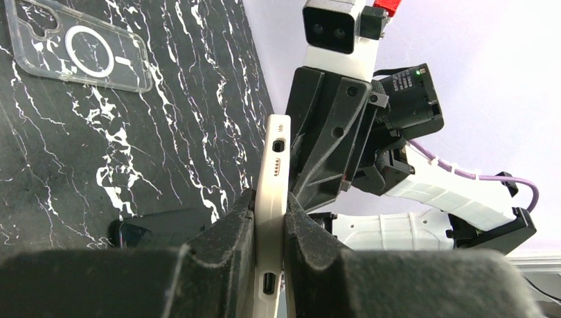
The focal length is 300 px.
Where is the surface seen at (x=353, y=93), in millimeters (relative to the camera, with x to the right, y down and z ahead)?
(55, -50, 228)

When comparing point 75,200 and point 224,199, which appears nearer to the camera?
point 75,200

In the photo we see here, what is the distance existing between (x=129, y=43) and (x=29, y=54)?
12.7cm

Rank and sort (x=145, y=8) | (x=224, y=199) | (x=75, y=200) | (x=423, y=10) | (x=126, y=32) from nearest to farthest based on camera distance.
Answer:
(x=75, y=200)
(x=126, y=32)
(x=145, y=8)
(x=224, y=199)
(x=423, y=10)

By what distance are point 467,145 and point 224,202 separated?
0.578 metres

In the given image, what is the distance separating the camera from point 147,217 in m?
0.349

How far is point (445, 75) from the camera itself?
2.197ft

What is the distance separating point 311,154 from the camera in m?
0.214

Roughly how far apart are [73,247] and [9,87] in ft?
0.491

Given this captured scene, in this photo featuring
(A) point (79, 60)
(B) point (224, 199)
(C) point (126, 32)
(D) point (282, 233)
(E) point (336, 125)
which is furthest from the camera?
(B) point (224, 199)

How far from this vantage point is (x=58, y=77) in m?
0.281

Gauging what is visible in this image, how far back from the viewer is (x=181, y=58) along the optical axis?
18.51 inches

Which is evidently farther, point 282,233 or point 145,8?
point 145,8

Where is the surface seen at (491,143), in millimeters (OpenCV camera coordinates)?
(483, -35, 689)

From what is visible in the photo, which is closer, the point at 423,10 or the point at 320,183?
the point at 320,183

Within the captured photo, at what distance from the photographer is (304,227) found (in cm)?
9.4

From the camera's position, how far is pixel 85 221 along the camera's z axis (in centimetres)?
28.5

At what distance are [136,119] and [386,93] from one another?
11.49 inches

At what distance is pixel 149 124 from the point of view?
0.383 meters

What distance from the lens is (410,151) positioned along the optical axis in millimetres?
379

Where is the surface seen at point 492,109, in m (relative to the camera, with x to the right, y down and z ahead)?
(0.468, -0.109, 0.664)

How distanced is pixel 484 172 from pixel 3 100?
2.824 ft

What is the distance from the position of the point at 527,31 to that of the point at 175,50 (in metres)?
0.674
